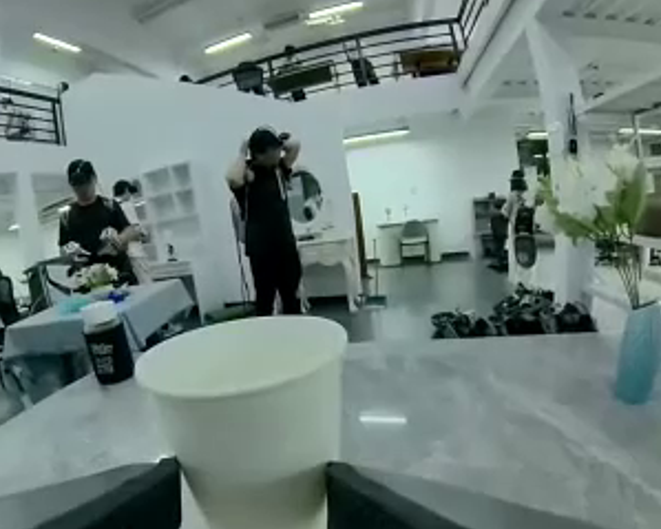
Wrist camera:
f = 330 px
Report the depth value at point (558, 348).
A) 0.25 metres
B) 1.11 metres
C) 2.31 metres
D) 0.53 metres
D
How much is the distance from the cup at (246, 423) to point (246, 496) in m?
0.03 metres
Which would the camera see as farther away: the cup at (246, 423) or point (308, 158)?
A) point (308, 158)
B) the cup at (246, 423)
A
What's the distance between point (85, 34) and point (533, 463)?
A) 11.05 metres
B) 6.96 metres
B
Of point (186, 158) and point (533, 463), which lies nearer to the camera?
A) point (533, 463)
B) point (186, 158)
A
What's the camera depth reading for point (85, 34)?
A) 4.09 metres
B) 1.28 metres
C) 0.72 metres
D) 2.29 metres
A
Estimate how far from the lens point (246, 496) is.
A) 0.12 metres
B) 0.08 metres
B
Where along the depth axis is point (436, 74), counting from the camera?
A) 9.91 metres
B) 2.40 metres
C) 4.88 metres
C
